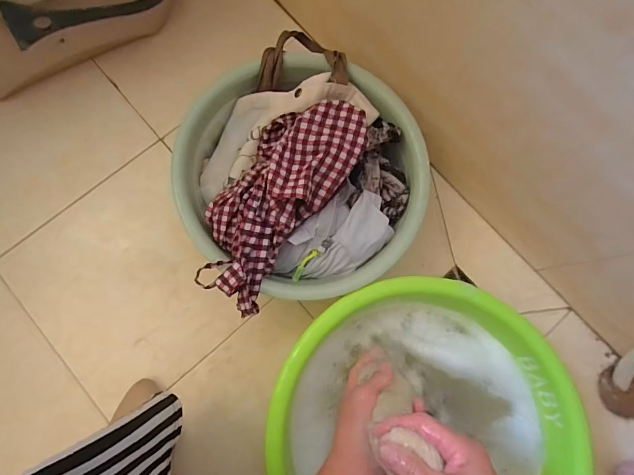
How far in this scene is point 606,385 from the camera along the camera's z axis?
0.57 meters

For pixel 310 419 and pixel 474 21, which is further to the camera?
pixel 310 419

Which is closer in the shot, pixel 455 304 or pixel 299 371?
pixel 299 371

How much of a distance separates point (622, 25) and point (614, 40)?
0.01 metres

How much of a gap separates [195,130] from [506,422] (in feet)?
1.71

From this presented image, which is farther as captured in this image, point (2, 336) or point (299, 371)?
point (2, 336)

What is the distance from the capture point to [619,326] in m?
0.55

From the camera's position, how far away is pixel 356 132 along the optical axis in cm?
41.0

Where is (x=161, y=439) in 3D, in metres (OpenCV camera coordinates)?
(-0.157, 0.203, 0.367)

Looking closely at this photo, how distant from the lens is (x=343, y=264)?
1.506 ft

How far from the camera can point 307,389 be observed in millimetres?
465

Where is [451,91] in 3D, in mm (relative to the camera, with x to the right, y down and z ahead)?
(162, -178, 479)

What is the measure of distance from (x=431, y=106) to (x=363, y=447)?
16.54 inches

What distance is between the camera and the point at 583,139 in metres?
0.40

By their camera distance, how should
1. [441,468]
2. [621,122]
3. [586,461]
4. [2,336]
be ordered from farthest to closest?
1. [2,336]
2. [586,461]
3. [621,122]
4. [441,468]

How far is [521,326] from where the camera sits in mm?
461

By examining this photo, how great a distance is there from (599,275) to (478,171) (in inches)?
7.75

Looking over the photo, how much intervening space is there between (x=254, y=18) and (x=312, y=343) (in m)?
0.54

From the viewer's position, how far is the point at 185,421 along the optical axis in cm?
49.8

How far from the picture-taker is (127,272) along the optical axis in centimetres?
51.5

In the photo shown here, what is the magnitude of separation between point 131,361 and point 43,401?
133 millimetres

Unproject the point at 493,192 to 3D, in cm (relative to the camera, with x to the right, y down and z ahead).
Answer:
(24.1, -6.3, 55.0)

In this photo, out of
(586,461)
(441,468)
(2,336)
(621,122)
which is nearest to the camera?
(441,468)
